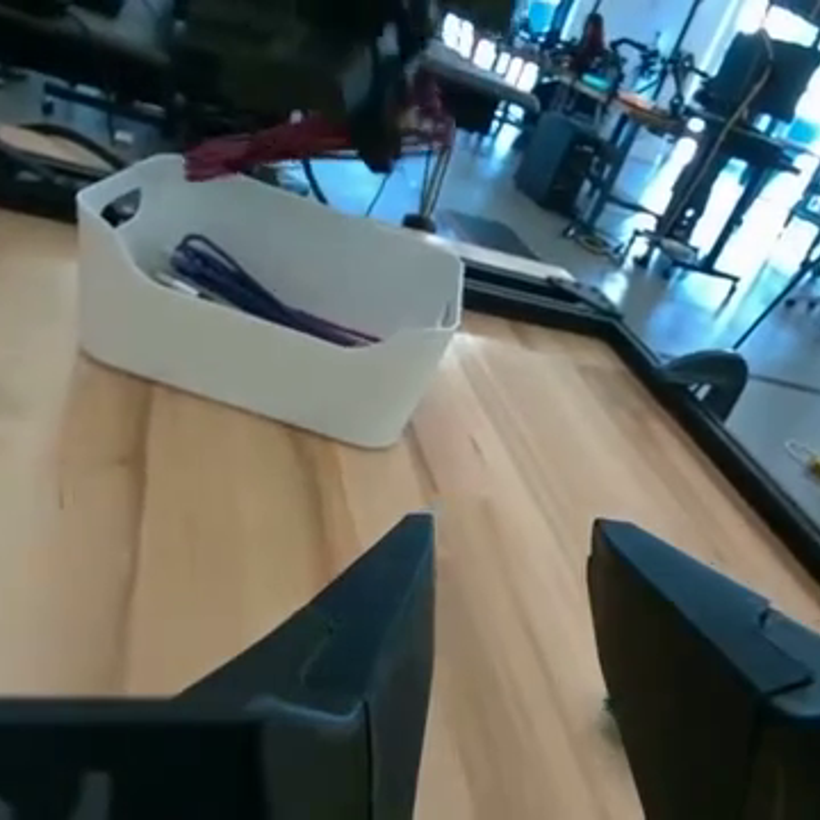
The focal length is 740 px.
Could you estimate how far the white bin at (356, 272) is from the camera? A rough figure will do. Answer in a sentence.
In camera coordinates, the white bin at (356, 272) has a depth of 48 centimetres.
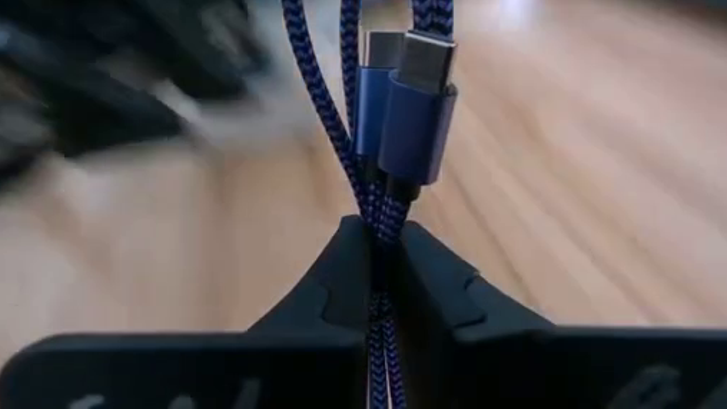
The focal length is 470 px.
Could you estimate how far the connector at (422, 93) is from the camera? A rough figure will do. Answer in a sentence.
In camera coordinates, the connector at (422, 93) has a depth of 8 centimetres.
